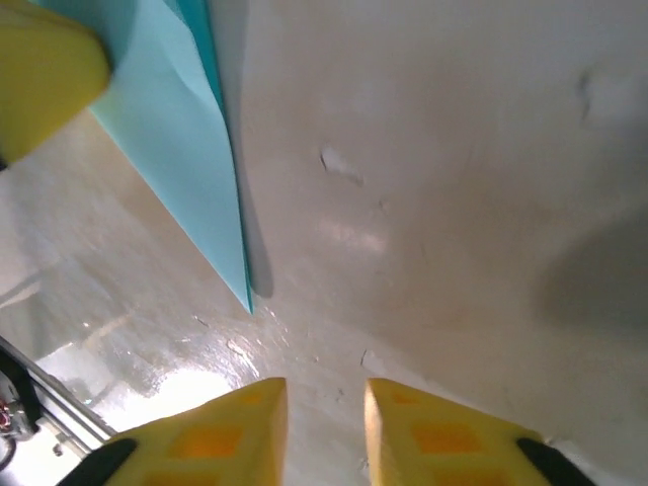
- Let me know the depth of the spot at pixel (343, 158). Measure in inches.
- Maybe 3.5 inches.
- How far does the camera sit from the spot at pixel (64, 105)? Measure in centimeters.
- Close to 10.8 centimeters.
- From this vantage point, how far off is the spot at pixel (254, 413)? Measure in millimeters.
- It's about 73 millimeters away.
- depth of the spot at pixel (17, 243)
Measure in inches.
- Somewhere near 8.5 inches.
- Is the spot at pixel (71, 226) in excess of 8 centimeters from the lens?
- yes
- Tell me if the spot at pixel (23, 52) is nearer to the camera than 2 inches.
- no
